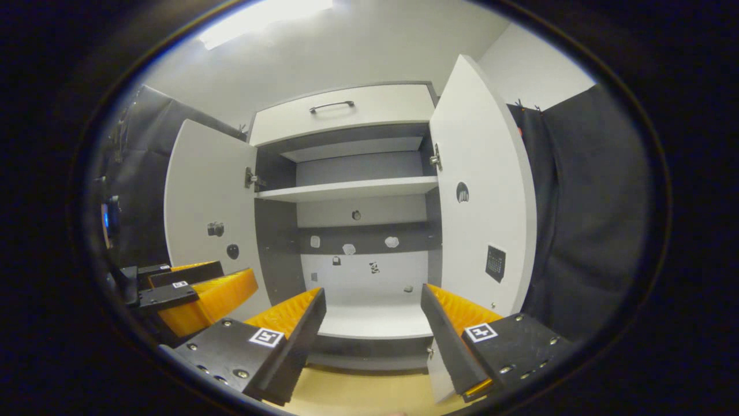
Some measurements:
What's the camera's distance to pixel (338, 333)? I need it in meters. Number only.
0.397
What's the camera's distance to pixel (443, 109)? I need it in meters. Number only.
0.258
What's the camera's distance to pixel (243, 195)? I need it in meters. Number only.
0.351
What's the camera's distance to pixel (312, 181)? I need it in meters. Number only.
0.588
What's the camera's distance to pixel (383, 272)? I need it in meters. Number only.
0.573
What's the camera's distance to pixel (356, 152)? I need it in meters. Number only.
0.538
